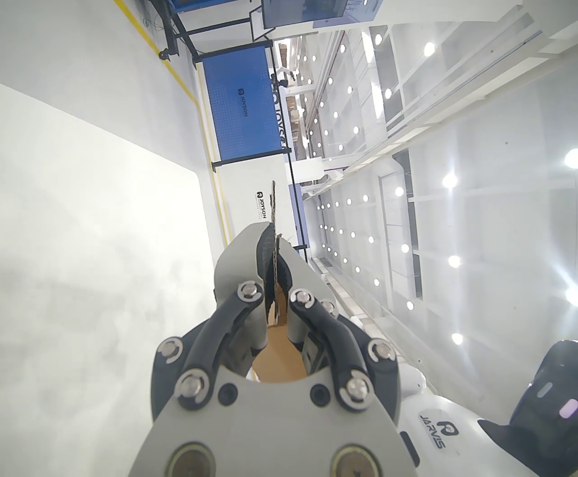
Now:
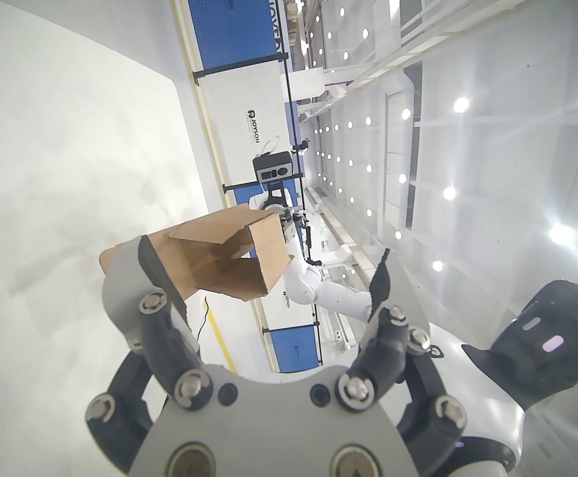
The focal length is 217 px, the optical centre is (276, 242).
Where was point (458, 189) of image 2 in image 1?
[462, 257]
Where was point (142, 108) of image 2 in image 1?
[168, 194]
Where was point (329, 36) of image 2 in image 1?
[326, 133]
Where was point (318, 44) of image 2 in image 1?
[316, 140]
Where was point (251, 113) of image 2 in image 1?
[259, 194]
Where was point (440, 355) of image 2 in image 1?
[455, 432]
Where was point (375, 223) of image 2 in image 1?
[384, 293]
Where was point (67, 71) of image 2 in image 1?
[115, 167]
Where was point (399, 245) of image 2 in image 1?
[413, 317]
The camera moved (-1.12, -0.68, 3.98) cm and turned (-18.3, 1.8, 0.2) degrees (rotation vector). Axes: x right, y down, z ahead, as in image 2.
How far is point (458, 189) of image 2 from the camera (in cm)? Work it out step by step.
Same point in image 1: (462, 257)
Lens distortion: too large to triangulate
Estimated depth: about 389.4 cm
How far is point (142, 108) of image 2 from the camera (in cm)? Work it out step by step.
Same point in image 1: (168, 194)
Lens distortion: too large to triangulate
Estimated depth: about 43.6 cm
